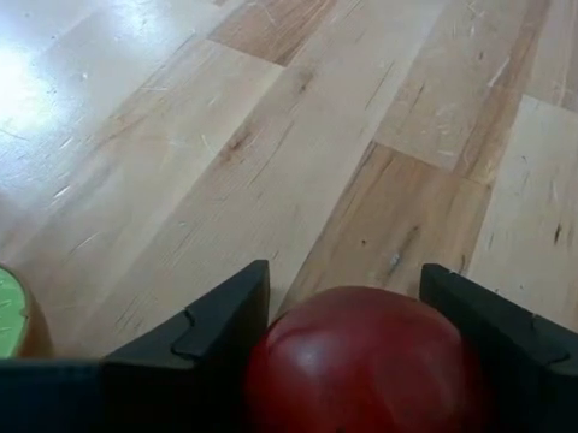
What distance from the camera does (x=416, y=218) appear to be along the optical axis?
0.121 meters

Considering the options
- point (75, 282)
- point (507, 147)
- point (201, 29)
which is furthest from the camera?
point (201, 29)

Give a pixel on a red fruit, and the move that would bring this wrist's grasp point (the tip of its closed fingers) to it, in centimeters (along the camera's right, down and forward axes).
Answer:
(361,359), offset (-0.3, 0.5, -4.2)

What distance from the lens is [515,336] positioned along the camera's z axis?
6.5 centimetres

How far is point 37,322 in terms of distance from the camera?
8.4cm

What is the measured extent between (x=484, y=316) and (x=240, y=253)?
0.224 feet

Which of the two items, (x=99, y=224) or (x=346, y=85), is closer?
(x=99, y=224)

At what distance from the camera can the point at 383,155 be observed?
0.133 metres

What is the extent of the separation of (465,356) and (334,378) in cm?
2.5

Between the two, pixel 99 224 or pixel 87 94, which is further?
pixel 87 94

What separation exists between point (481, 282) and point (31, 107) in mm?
164

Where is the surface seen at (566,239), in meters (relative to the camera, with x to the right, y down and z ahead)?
(0.087, 0.007, 0.117)

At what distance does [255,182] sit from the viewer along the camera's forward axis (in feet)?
0.420

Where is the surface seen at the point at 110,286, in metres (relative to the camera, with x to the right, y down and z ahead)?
(-0.050, 0.020, 0.112)

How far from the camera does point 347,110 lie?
143 millimetres

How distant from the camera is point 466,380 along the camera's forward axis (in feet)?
0.220

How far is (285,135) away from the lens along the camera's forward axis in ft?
0.451

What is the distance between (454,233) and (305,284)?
0.161 feet
